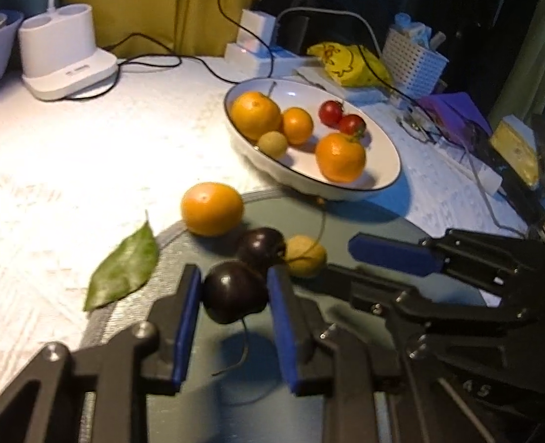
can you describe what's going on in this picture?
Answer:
a robot gripper is reaching over a table with a white cloth, with its fingers on either side of a dark round fruit on a grey-green round mat or plate. an orange fruit, another dark fruit and a small yellowish one sit nearby, along with a leaf. behind them there's a bowl of fruit, some cables, a yellow packet and a basket of odds and ends.
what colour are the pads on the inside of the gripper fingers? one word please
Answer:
blue
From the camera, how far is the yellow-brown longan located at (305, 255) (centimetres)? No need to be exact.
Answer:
Depth: 17 centimeters.
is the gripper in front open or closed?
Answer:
it's partly open, with its fingers around a dark round fruit.
